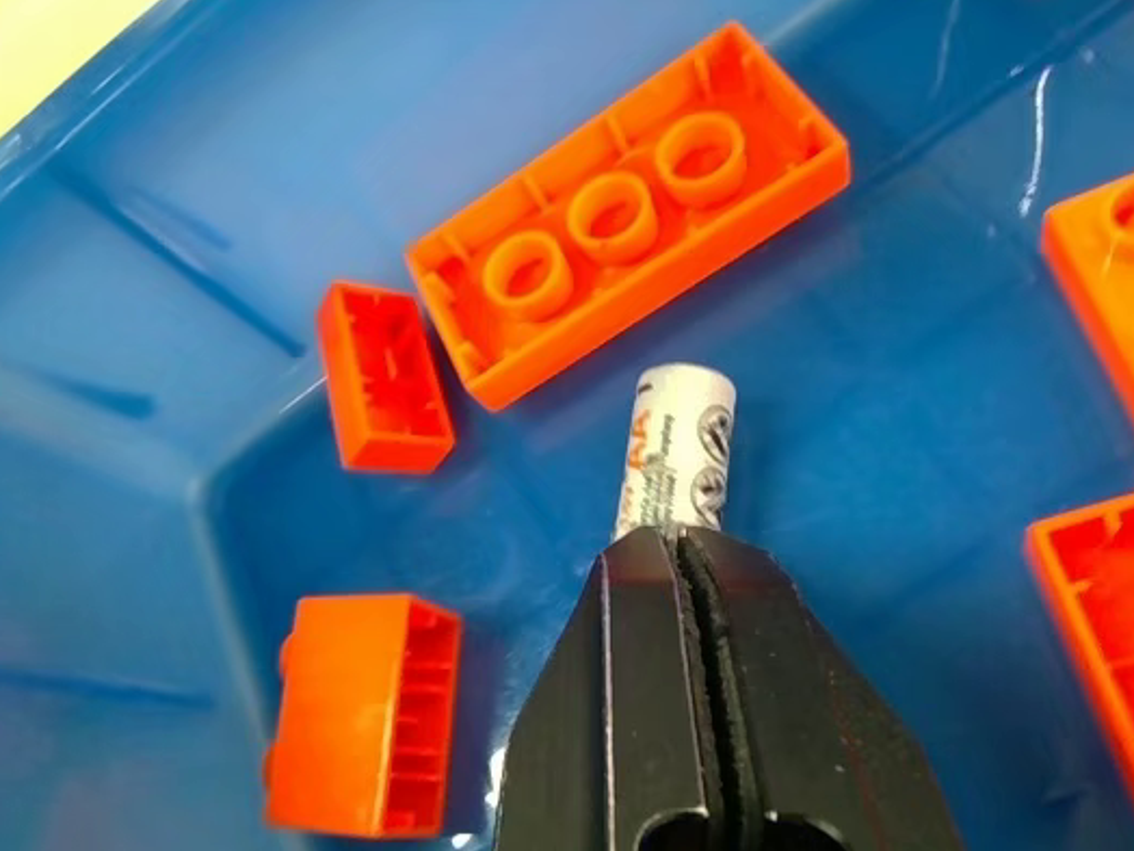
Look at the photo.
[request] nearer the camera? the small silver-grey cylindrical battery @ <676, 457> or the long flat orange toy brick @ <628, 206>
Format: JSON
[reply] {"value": "small silver-grey cylindrical battery"}
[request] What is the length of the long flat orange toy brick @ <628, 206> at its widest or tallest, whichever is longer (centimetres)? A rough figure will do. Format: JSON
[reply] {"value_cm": 6}
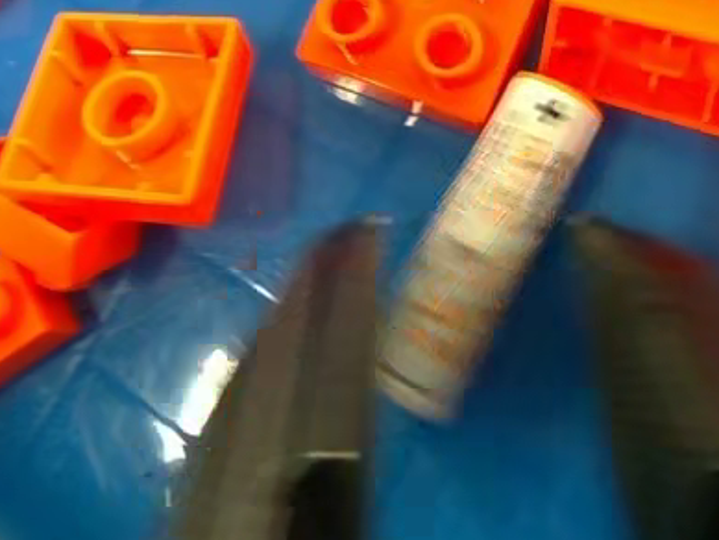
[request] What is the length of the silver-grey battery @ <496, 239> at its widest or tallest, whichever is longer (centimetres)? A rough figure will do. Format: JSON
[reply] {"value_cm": 5}
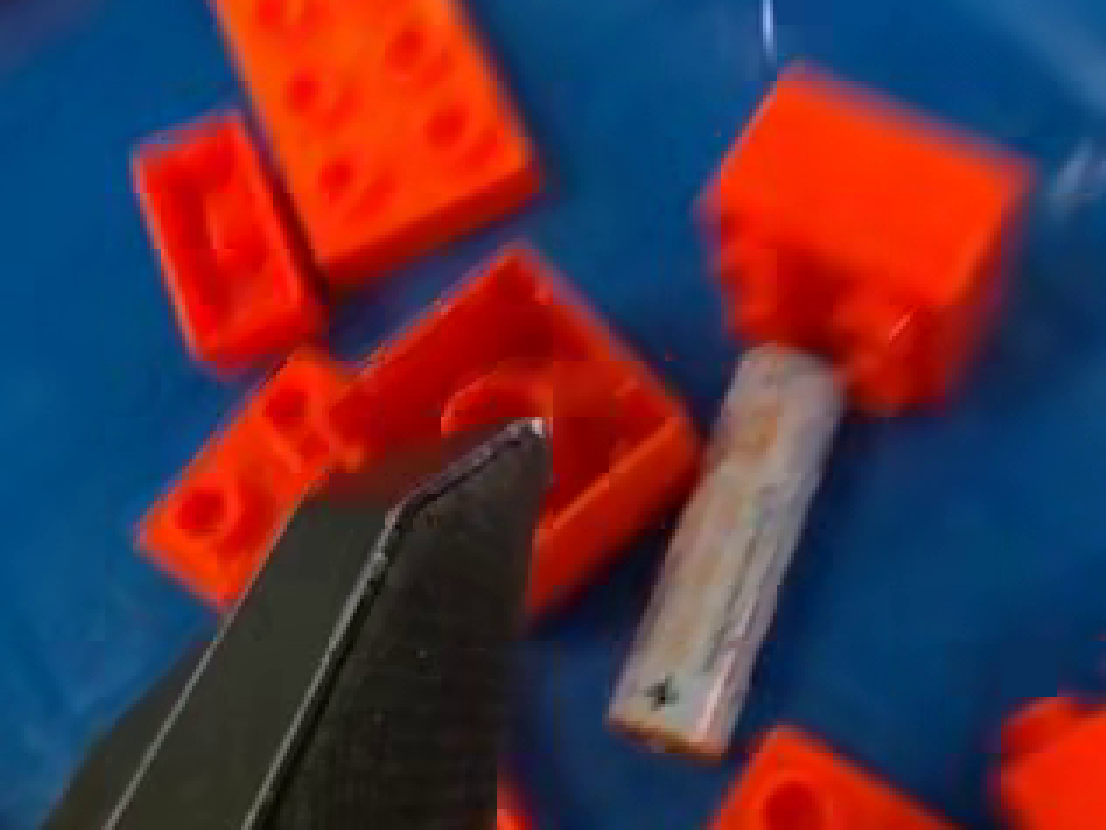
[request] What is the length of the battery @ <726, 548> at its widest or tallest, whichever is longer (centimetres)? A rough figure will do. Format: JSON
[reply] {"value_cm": 5}
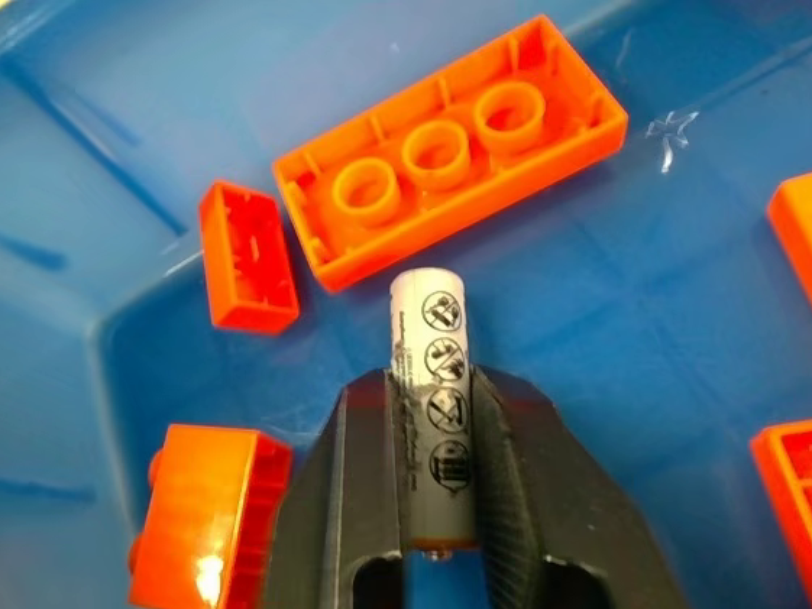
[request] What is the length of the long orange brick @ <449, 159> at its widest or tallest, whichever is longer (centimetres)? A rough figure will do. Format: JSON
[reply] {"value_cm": 6}
